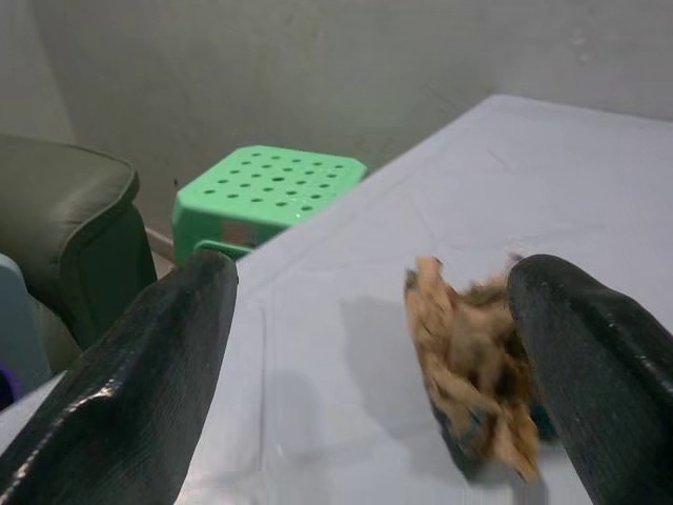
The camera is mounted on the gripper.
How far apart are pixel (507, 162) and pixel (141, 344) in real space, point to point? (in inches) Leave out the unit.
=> 16
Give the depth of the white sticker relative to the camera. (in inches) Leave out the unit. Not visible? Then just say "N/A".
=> N/A
